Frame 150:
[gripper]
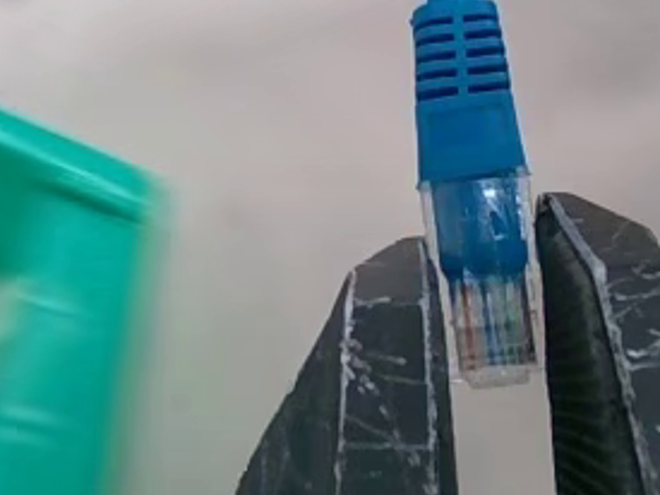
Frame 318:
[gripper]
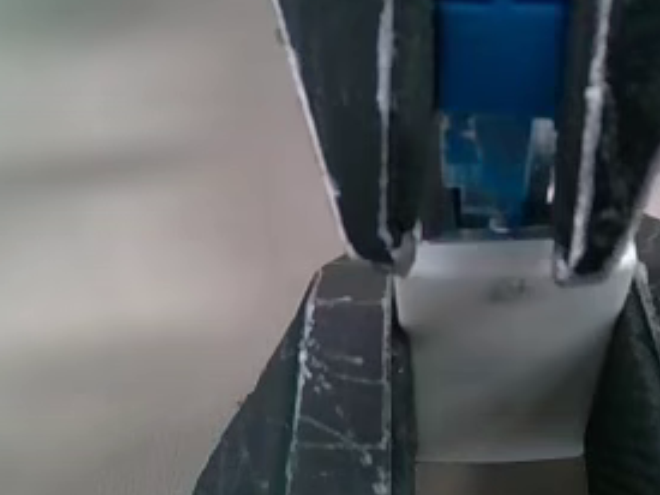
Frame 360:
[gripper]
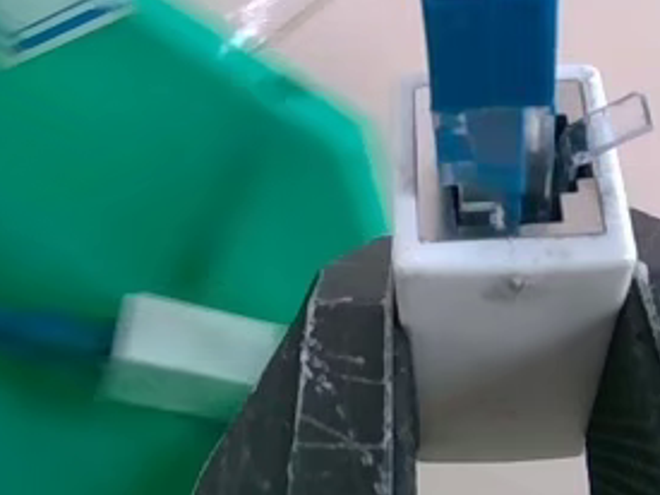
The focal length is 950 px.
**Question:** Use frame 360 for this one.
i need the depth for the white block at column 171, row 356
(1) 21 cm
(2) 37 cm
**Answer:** 1

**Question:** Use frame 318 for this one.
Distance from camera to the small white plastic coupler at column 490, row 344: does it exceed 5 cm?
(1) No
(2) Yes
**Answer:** 2

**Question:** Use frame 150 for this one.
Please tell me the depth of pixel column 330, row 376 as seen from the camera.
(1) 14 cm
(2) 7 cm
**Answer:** 2

